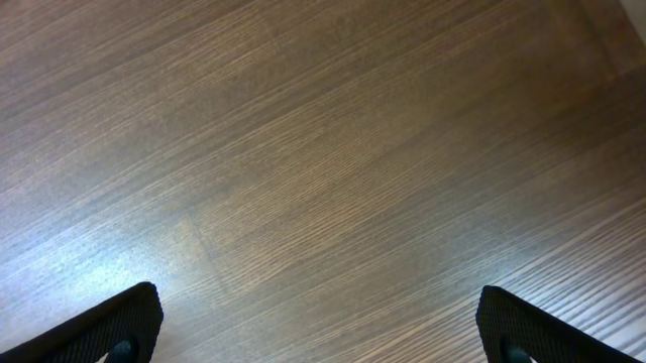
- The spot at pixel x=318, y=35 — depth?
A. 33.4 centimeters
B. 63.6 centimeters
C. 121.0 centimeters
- A
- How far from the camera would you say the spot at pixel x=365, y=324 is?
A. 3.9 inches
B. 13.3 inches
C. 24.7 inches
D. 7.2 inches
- B
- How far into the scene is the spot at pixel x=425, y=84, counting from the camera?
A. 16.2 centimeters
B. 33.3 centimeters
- B
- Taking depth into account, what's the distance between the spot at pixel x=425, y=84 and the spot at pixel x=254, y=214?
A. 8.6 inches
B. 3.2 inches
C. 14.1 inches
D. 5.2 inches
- A
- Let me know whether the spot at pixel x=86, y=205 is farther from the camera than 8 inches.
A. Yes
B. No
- A
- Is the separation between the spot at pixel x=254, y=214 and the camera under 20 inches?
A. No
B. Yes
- B
